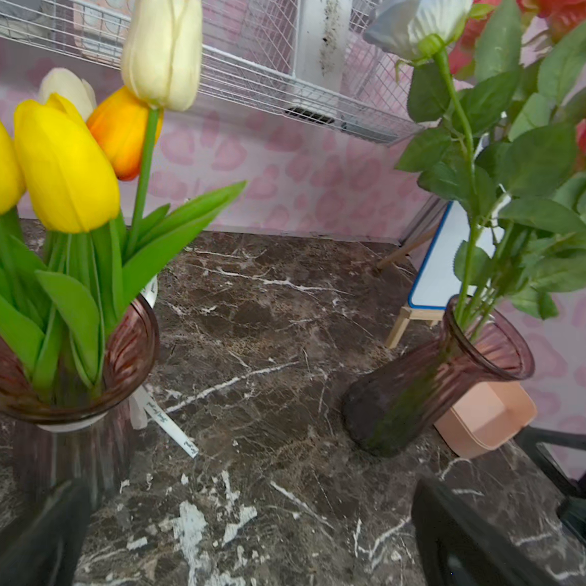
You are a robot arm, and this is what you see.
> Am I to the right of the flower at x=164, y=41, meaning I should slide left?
yes
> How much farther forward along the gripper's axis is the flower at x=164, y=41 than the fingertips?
About 0.101 meters along the axis.
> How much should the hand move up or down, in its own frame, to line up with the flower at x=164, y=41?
0.114 meters up in the wrist view.
